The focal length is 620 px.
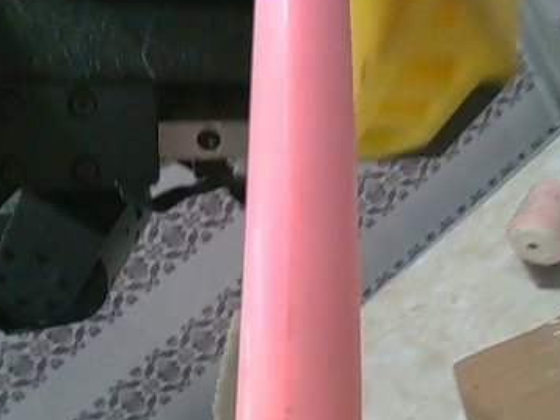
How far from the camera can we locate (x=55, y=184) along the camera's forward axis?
0.146 m

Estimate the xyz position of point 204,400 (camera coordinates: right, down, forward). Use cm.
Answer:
(-10.0, 25.4, 80.4)

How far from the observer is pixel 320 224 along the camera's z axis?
67mm

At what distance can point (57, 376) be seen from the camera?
0.735 meters

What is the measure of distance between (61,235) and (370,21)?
169 mm

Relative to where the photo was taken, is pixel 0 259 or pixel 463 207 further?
pixel 463 207

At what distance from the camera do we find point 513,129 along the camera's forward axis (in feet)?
2.892

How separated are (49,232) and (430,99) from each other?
6.64 inches

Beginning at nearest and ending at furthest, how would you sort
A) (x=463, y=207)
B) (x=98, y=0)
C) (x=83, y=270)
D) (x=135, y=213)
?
(x=98, y=0) → (x=83, y=270) → (x=135, y=213) → (x=463, y=207)

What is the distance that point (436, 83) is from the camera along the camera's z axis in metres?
0.110

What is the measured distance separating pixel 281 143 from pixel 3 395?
2.505 feet

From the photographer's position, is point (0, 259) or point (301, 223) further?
point (0, 259)

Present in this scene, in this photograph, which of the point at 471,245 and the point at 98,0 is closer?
the point at 98,0

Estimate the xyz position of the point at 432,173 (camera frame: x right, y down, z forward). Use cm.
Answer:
(20.8, -4.9, 85.3)

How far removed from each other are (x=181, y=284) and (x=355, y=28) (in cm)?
68.2

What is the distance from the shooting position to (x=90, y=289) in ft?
0.836

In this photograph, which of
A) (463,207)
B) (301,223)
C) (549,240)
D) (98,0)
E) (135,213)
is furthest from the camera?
(463,207)

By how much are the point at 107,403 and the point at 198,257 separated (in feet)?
0.717

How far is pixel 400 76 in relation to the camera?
10.7 cm

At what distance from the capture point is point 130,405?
772 millimetres

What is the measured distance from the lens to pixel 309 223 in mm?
67

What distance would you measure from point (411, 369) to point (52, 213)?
0.474 m

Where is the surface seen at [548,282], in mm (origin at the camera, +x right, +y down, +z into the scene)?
(256, 70, 585)
